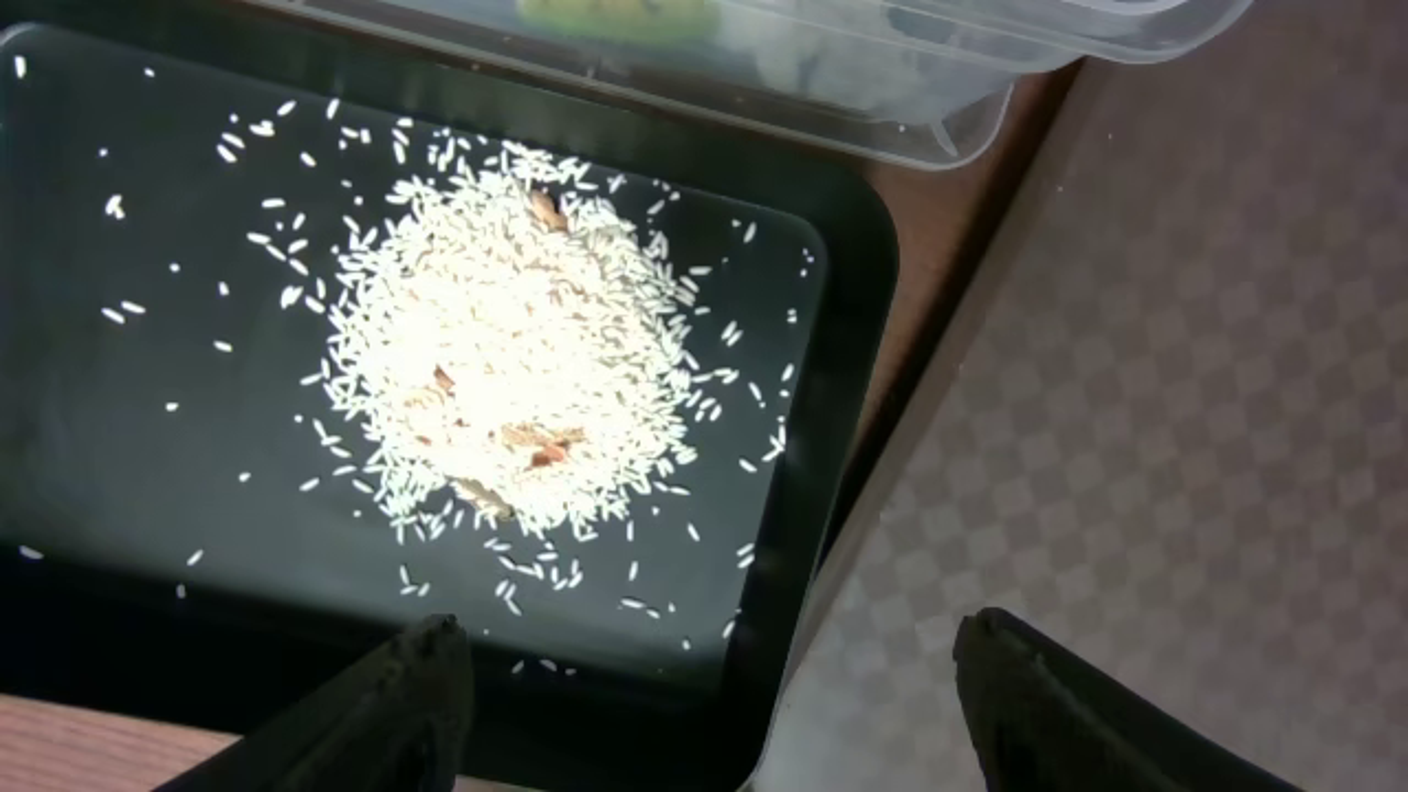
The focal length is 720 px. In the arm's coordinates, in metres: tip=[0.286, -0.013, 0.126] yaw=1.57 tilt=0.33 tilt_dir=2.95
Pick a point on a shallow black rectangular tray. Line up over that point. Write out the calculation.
Shallow black rectangular tray: at (652, 724)
Spot straight below the gripper: (679, 447)
Offset right in the image ≈ -0.008 m
Offset up in the image ≈ -0.095 m
Image right, in the arm's axes = (cos(yaw), sin(yaw)) = (cos(1.57), sin(1.57)) = (0.001, 1.000)
Image up, in the arm's axes = (-sin(yaw), cos(yaw)) = (-1.000, 0.001)
Move = offset right * image right + offset up * image up = -0.008 * (0.001, 1.000) + (-0.095) * (-1.000, 0.001) = (0.095, -0.008) m
Target = tip + move = (0.286, -0.013) + (0.095, -0.008) = (0.381, -0.021) m
Length of the move = sqrt(0.095^2 + (-0.008)^2) = 0.095 m
Lined up to begin with (within 0.02 m)? 0.095 >= 0.02, so no
